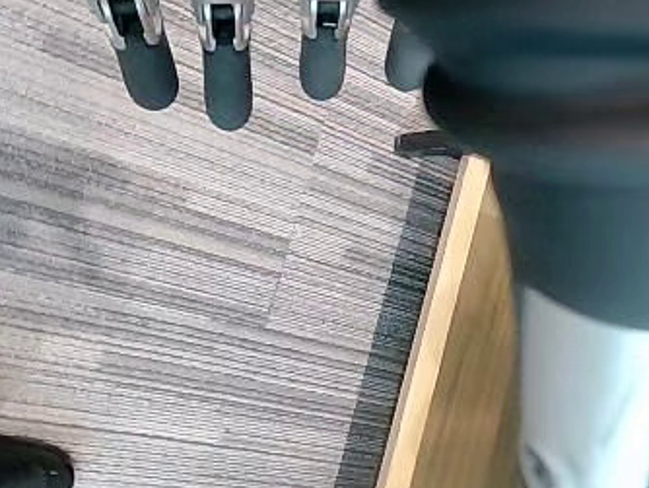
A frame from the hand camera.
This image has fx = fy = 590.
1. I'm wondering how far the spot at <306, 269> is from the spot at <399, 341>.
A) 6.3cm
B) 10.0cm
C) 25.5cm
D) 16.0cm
D
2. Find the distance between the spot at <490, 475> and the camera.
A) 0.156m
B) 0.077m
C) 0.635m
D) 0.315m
C
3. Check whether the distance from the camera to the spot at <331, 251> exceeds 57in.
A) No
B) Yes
A
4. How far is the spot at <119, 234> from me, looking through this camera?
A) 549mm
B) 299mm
A
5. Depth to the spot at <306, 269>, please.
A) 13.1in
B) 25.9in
B
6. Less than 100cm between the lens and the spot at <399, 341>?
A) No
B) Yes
B
